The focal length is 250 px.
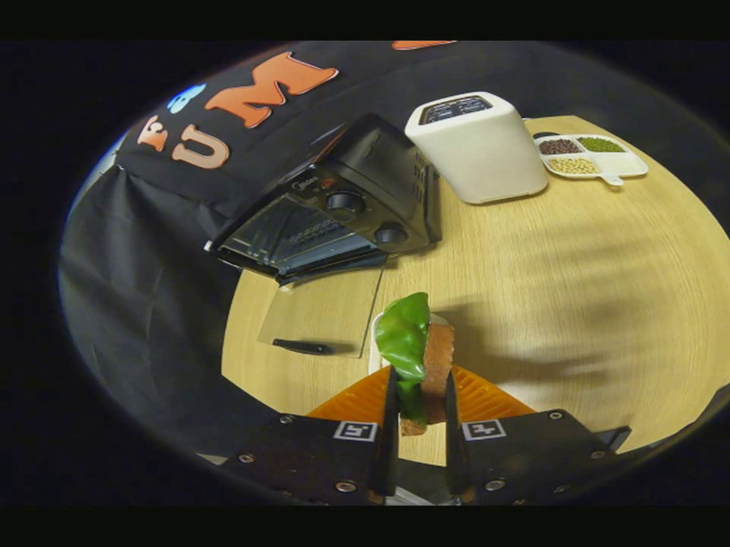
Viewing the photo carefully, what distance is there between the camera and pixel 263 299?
608mm

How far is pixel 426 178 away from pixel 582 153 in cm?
23.7

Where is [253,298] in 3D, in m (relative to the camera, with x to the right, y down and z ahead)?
(-0.324, 0.075, 0.662)

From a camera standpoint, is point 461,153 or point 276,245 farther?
point 276,245

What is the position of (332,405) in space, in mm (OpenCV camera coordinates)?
(-18, 69, 100)

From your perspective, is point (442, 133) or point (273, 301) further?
point (273, 301)

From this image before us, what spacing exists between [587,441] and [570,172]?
33.3 cm

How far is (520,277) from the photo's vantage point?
0.732 ft

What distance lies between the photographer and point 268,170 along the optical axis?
2.907ft

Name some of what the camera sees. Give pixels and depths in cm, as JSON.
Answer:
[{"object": "food", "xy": [418, 357], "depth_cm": 12.9}]

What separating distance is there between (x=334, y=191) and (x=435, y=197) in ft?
0.61

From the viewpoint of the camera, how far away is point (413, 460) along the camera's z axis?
0.659ft

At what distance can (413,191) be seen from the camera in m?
0.28

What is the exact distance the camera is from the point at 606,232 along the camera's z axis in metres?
0.17

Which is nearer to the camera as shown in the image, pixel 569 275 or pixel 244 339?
pixel 569 275

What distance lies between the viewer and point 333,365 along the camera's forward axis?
1.146 feet

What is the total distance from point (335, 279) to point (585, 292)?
1.198 feet

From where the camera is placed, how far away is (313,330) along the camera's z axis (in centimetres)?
41.1
